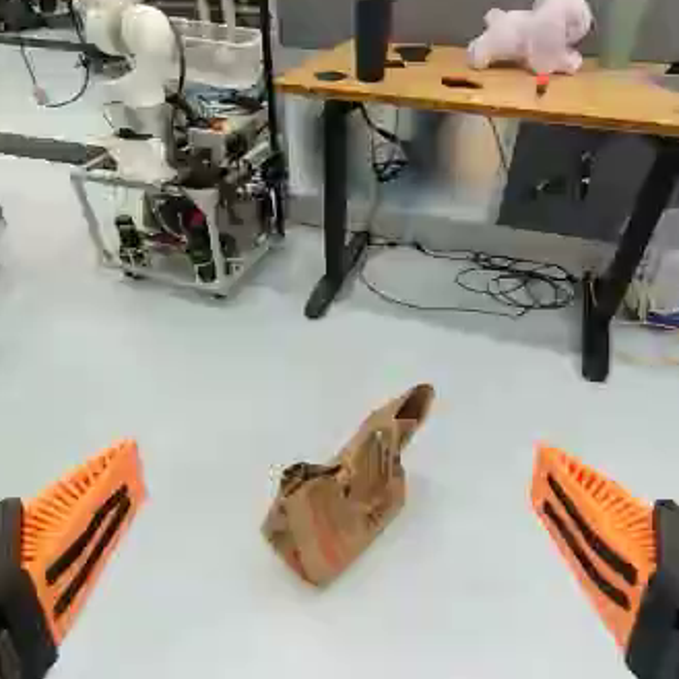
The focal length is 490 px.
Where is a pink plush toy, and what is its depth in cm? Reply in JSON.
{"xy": [533, 34], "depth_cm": 120.0}
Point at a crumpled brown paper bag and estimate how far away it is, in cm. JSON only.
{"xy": [347, 502], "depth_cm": 89.3}
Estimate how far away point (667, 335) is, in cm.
151.3
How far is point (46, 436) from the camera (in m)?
1.268
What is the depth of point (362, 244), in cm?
188.2
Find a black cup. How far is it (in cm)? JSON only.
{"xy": [372, 38], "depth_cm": 106.6}
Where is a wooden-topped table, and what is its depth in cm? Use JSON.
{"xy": [483, 87], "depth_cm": 114.6}
